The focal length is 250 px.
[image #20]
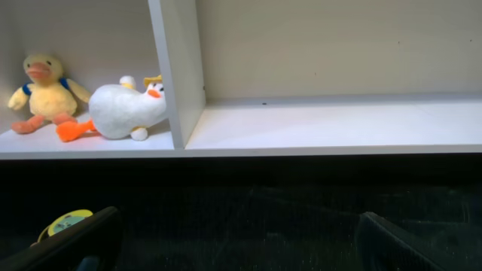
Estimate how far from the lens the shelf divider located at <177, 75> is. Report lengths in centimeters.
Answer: 30.5
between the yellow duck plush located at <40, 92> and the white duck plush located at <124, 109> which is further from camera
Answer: yellow duck plush
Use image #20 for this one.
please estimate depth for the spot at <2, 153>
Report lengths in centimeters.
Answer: 32.0
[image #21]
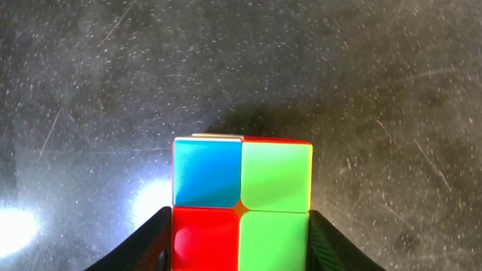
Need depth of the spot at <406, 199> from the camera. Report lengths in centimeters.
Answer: 13.1
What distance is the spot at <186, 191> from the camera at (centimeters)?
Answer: 8.5
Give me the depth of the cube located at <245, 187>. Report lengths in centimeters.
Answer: 8.5
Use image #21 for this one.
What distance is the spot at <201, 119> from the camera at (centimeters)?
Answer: 13.4
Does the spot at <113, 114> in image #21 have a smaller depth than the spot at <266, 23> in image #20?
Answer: yes
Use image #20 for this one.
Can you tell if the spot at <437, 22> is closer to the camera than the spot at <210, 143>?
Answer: no
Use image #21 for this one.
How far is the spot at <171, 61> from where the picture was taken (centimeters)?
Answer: 13.4
